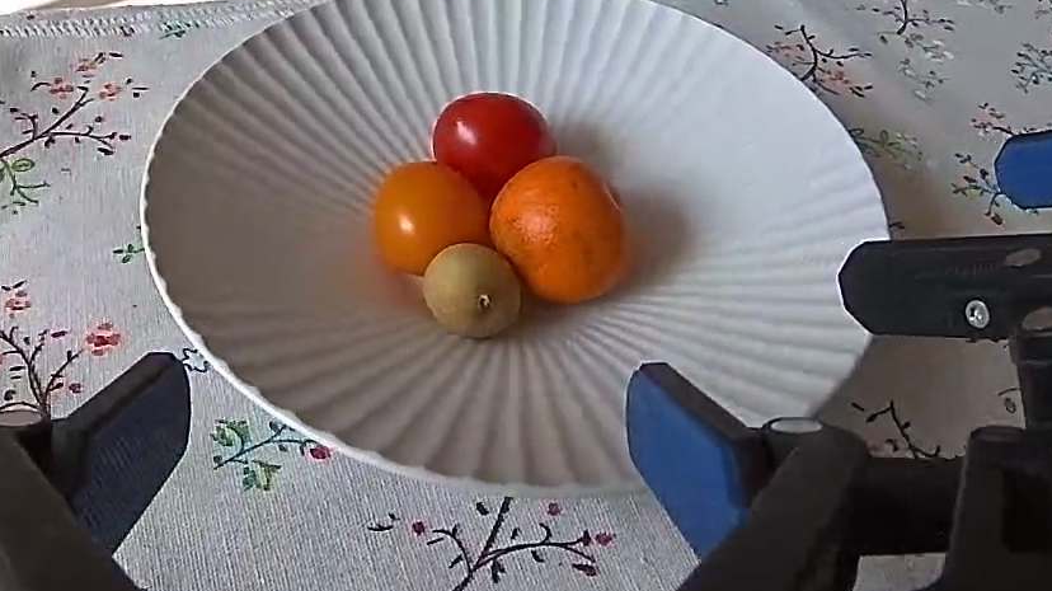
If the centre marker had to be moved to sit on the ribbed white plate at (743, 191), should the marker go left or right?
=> Right
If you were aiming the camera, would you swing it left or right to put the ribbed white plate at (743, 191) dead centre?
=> Right
